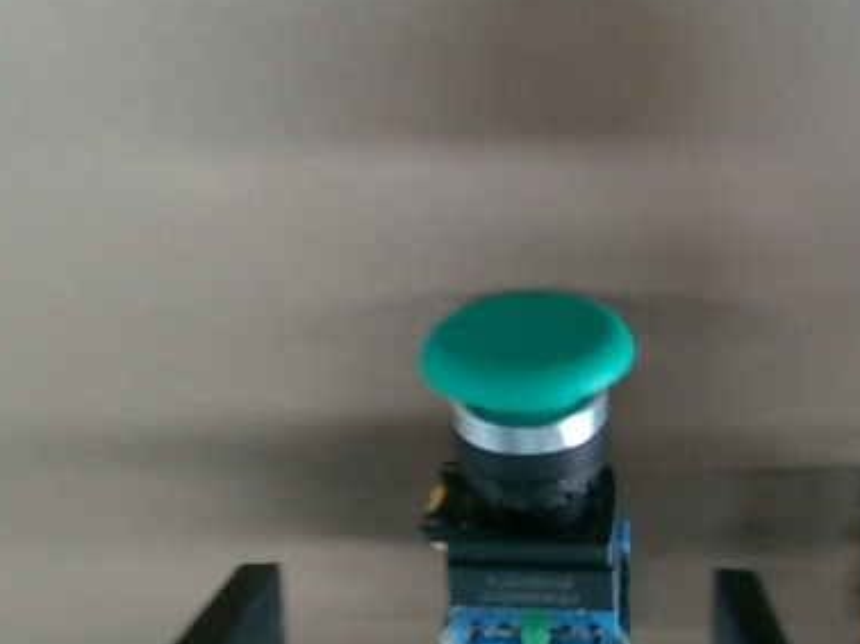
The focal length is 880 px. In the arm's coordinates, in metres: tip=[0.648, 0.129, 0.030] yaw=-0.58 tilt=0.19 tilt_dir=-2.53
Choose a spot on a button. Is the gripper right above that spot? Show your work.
Button: at (528, 419)
Spot straight below the gripper: (508, 586)
Offset right in the picture ~ 0.005 m
Offset up in the picture ~ 0.037 m
Picture right, in the arm's axes = (cos(yaw), sin(yaw)) = (cos(-0.58), sin(-0.58)) = (0.836, -0.548)
Picture up, in the arm's axes = (-sin(yaw), cos(yaw)) = (0.548, 0.836)
Move = offset right * picture right + offset up * picture up = 0.005 * (0.836, -0.548) + 0.037 * (0.548, 0.836) = (0.024, 0.028) m
New position = tip + move = (0.648, 0.129) + (0.024, 0.028) = (0.672, 0.157) m
Distance to move = sqrt(0.024**2 + 0.028**2) = 0.037 m
Lined up (within 0.02 m)? 0.037 >= 0.02, so no
